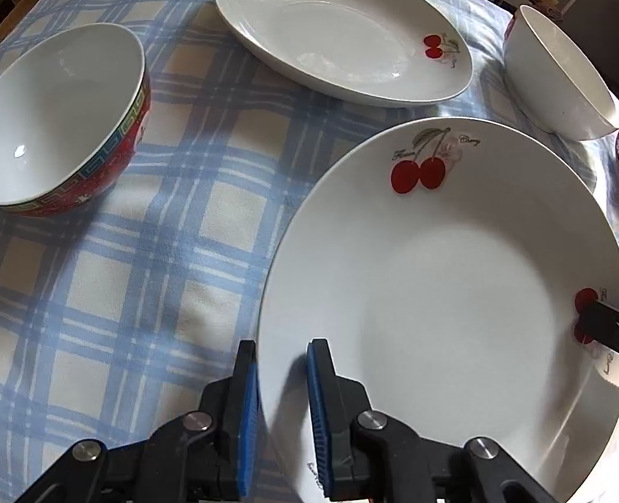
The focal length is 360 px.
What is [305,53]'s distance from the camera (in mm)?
219

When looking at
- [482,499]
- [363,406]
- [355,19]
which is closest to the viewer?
[482,499]

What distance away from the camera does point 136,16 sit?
208 mm

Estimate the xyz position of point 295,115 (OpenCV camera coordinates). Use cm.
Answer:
(-0.7, -7.9, 20.1)

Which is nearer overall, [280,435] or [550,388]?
[280,435]

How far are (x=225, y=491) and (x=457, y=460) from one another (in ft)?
0.175

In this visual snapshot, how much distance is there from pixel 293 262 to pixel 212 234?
6.7 cm

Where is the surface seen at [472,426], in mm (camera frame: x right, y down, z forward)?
(75, 78, 139)

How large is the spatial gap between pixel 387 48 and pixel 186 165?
0.178 m

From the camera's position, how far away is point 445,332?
14.7 centimetres

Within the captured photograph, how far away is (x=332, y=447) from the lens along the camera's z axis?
2.88 inches

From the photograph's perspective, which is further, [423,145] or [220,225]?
[220,225]

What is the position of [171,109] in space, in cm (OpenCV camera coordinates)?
(-7.9, -8.3, 19.0)

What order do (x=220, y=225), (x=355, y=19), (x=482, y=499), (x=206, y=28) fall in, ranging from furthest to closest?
(x=355, y=19) > (x=206, y=28) > (x=220, y=225) > (x=482, y=499)

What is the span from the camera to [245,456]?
0.236ft

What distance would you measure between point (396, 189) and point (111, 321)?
0.466 ft

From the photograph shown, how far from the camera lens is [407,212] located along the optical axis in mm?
150

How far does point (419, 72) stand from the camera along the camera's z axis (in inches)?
9.49

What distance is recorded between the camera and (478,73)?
25.2 cm

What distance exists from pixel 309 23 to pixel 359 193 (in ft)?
0.584

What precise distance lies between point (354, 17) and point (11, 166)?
0.267 meters

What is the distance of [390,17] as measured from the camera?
0.848 feet

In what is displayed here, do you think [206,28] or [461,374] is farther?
[206,28]
